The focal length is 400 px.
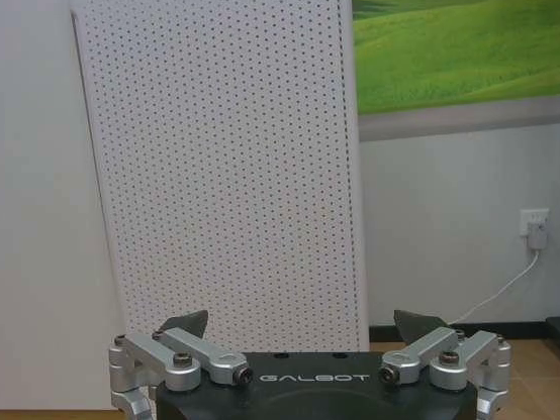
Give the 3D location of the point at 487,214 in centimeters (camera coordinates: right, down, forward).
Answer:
(65.1, 1.5, 123.4)

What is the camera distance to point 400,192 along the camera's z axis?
1263 millimetres

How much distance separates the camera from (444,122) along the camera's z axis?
3.985ft

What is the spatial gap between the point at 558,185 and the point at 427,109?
1.509 ft

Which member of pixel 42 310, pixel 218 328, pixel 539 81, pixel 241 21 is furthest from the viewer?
pixel 539 81

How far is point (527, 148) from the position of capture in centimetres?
119.1

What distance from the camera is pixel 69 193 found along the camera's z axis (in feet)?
2.88

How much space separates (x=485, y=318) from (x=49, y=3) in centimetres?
146.4

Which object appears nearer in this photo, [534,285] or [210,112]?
[210,112]

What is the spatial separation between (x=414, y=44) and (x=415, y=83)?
0.11m

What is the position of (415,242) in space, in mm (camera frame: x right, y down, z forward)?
(441, 107, 1280)

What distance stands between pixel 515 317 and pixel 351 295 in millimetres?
804

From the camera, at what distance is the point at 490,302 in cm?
127.0

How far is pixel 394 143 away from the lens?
1.25 m

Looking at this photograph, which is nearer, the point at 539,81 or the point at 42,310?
the point at 42,310

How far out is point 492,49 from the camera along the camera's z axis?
1167 mm

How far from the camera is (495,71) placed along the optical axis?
3.849 feet

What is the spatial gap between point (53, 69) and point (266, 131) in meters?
0.48

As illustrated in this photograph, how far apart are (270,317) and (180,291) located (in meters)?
0.20

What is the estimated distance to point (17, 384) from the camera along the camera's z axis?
965 mm

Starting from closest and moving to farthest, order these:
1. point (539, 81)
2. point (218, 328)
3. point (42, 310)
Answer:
point (218, 328)
point (42, 310)
point (539, 81)

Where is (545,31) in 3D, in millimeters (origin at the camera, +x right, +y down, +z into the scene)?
(760, -511, 1141)

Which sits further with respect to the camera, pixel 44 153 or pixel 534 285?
pixel 534 285
